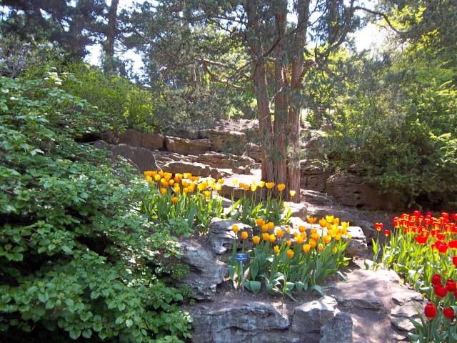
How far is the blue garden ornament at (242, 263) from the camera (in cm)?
417.6
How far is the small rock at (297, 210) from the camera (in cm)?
638.7
